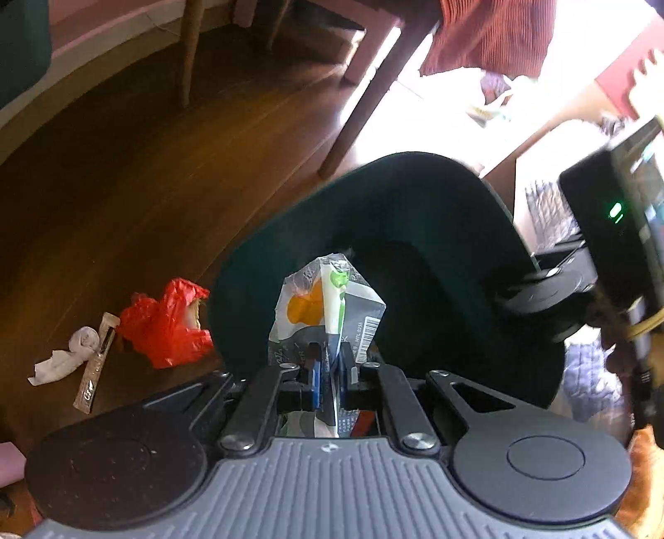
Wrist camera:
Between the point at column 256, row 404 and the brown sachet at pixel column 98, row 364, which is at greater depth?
The brown sachet at pixel column 98, row 364 is more distant.
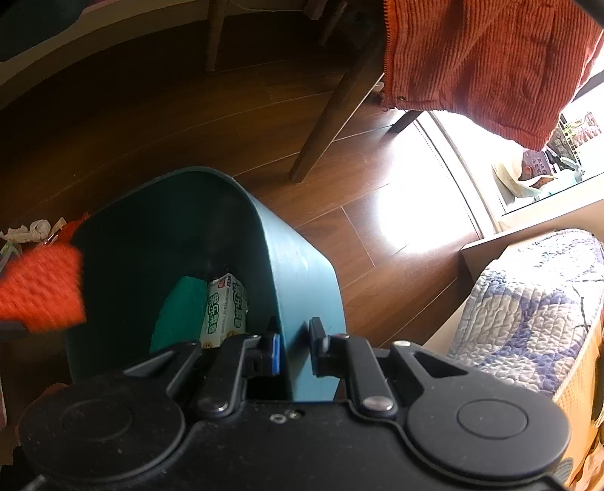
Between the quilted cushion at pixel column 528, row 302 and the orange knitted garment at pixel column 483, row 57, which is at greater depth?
The quilted cushion is more distant.
